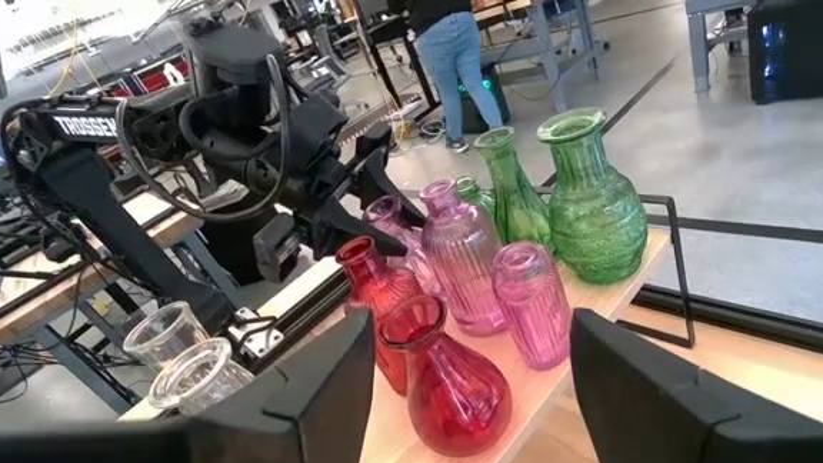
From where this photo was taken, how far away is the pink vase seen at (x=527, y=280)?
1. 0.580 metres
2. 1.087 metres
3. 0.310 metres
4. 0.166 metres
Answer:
3
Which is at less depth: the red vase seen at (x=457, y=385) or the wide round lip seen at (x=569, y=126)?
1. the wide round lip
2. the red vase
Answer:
2
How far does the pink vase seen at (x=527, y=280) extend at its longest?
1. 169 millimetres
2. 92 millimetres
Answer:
2
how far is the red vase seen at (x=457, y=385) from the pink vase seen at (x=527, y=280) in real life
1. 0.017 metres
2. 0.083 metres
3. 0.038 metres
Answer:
2
